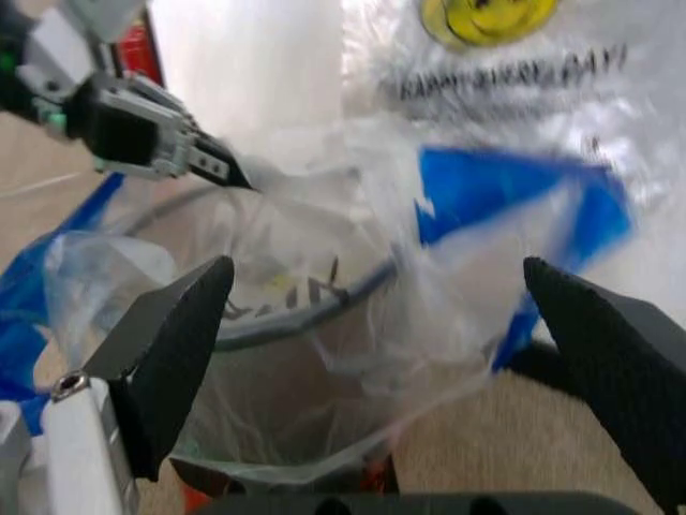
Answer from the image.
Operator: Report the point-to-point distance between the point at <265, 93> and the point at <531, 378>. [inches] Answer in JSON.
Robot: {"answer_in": 22.1}
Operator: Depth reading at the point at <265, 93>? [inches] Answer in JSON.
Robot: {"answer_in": 25.4}
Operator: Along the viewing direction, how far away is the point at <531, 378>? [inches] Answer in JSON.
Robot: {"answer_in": 18.6}
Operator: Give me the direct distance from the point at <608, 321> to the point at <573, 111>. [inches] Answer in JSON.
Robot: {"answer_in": 13.2}
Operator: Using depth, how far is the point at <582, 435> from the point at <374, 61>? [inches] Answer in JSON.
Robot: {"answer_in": 16.5}
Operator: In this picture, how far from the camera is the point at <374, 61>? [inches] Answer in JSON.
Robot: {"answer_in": 16.7}
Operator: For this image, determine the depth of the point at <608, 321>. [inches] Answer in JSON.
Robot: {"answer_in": 3.4}
